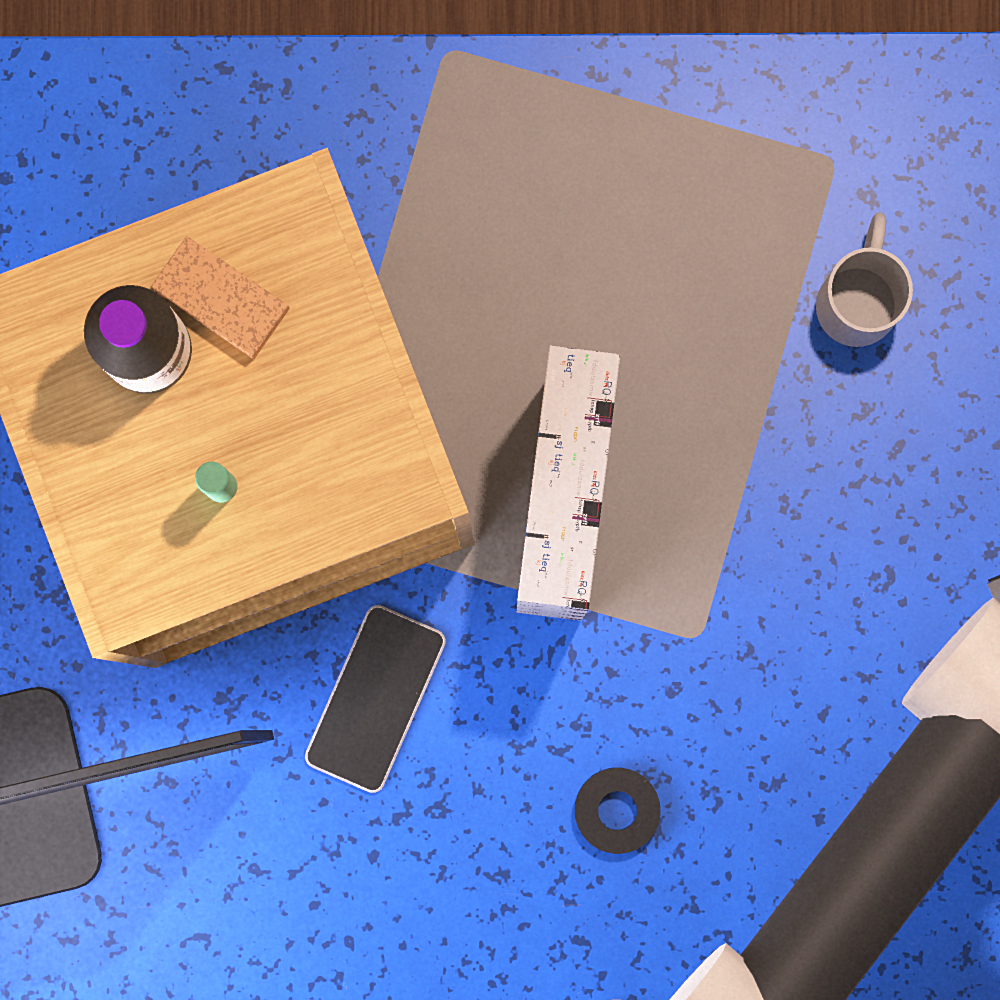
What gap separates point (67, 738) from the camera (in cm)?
292.6

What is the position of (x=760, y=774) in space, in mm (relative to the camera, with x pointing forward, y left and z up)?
(2932, -215, -227)

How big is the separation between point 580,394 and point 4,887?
0.663 metres

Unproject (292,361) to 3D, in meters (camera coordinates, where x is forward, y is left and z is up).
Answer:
(2.507, 0.147, 0.098)

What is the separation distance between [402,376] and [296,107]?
1.745 ft

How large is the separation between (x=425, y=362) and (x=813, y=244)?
33.8cm

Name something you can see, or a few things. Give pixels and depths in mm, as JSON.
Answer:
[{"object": "box", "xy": [220, 297], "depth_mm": 2490}]

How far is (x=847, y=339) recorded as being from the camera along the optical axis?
9.572 feet

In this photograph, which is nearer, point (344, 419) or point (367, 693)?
point (344, 419)

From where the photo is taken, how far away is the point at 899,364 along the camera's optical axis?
116.30 inches

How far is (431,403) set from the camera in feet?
9.687

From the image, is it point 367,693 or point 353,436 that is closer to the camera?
point 353,436

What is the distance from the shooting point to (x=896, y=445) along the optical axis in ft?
9.677

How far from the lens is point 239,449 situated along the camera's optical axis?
2503 millimetres

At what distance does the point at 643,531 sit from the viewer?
2.945 metres

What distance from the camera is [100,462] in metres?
2.503

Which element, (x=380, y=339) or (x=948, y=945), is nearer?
(x=380, y=339)

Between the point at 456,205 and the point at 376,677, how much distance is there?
399 mm
